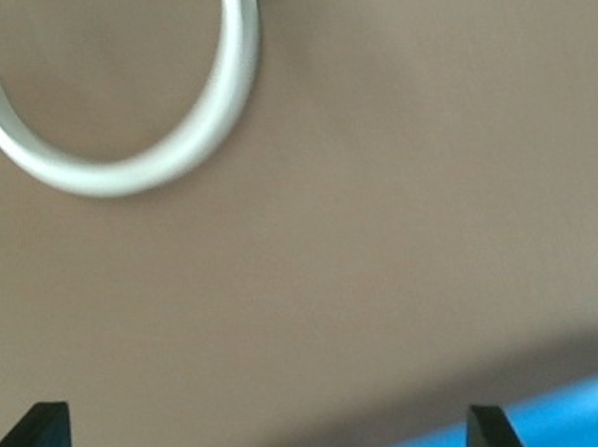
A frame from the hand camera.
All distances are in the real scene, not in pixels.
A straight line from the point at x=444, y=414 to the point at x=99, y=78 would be 250mm long.
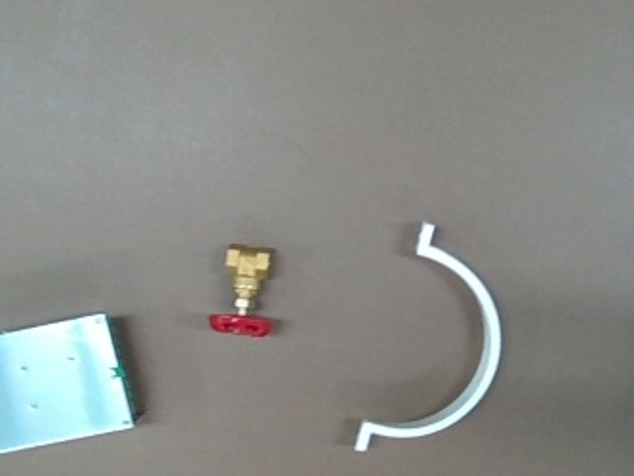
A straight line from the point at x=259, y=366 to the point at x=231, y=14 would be 293mm long.
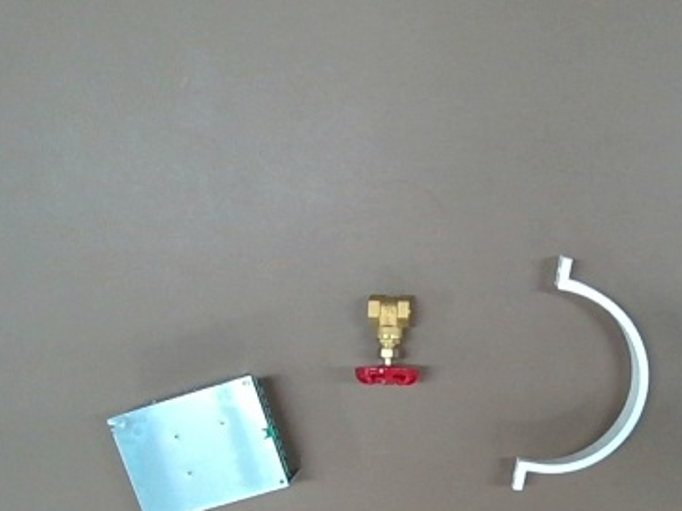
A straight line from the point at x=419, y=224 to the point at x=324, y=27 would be 175mm long.
